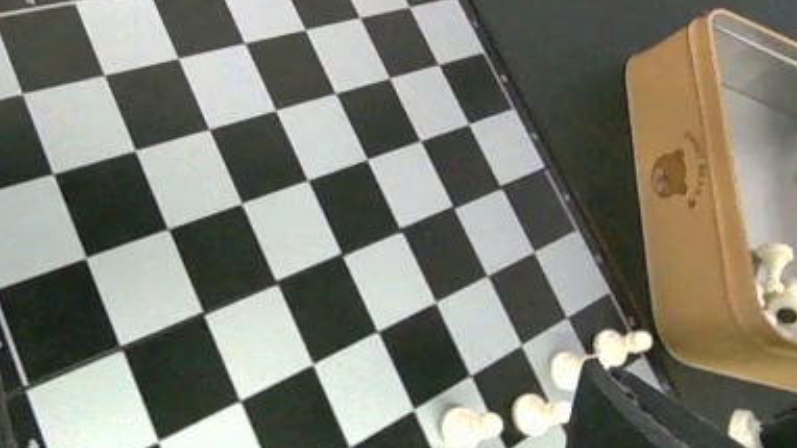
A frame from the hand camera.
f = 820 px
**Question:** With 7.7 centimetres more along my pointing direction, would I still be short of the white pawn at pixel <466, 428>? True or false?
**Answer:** True.

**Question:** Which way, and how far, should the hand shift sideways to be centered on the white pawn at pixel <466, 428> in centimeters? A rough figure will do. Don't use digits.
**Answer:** Six centimetres to the right.

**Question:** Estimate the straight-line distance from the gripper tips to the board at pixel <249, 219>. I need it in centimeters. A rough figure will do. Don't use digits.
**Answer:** Twenty-one centimetres.

